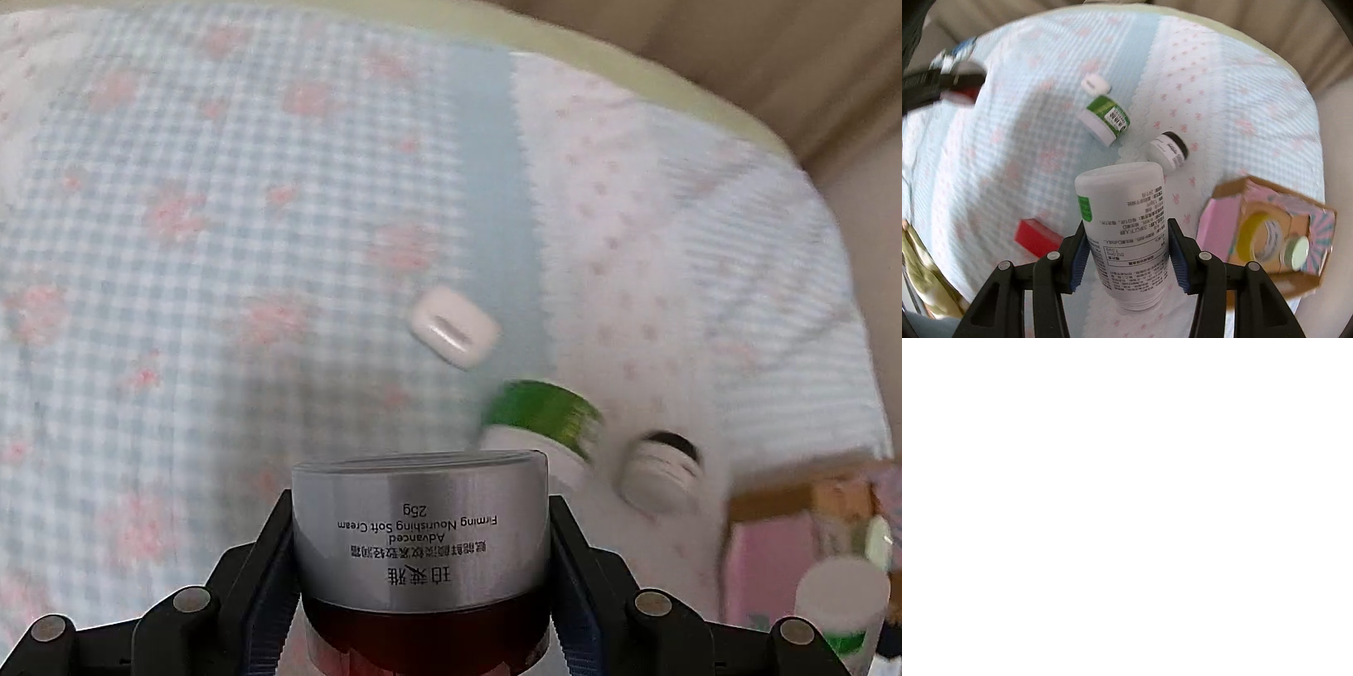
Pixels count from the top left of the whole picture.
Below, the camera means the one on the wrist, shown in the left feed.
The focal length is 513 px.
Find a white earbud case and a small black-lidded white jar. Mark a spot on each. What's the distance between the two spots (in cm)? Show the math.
White earbud case: pixel (454, 329), depth ≈ 36.1 cm
Small black-lidded white jar: pixel (662, 470), depth ≈ 34.0 cm
Gap across the image ≈ 18.2 cm
Depth gap = 36.1 − 34.0 = 2.1 cm
Total distance = √(gap across the image² + depth gap²) = √(18.2² + 2.1²) = 18.3 cm
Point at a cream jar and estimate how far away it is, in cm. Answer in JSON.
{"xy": [421, 533], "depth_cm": 8.4}
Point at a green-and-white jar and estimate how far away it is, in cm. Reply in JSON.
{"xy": [542, 424], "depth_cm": 30.2}
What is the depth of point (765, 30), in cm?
51.1
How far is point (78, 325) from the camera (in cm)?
29.3
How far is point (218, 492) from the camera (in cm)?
29.2
